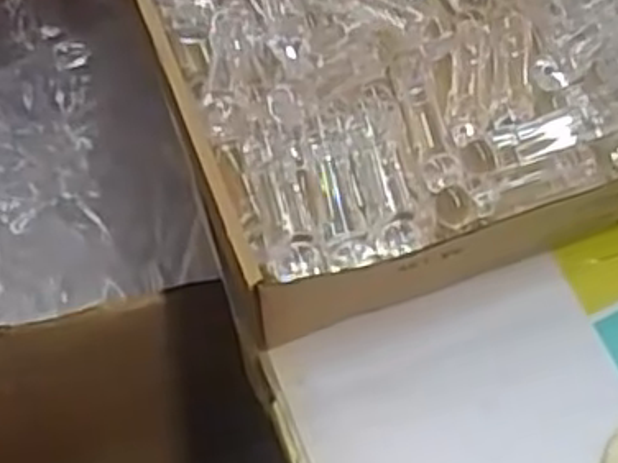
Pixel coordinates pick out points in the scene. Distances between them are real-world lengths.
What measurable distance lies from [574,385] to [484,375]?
0.04 metres

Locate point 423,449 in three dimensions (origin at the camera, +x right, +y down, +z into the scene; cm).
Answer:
(4.9, 9.3, 41.4)

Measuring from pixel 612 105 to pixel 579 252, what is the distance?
7.8 centimetres

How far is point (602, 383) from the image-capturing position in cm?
42.2

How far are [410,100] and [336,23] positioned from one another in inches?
2.47

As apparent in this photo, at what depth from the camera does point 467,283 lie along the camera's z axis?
45.5 cm

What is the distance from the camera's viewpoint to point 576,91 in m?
0.48

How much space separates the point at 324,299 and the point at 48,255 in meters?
0.38

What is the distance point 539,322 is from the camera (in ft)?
1.44

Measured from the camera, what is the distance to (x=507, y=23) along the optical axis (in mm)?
524

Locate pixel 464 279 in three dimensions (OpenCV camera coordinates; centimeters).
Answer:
(7.4, 2.3, 45.4)

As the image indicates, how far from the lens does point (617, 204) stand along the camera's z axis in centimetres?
43.8

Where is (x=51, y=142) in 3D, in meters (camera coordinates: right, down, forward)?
(-0.189, -0.068, 0.745)

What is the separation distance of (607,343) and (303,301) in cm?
14.3

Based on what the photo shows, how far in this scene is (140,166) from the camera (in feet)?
2.50

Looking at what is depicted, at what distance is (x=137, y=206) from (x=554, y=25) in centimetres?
39.4

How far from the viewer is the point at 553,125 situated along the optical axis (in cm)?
47.6

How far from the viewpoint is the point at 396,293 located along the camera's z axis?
1.421 feet
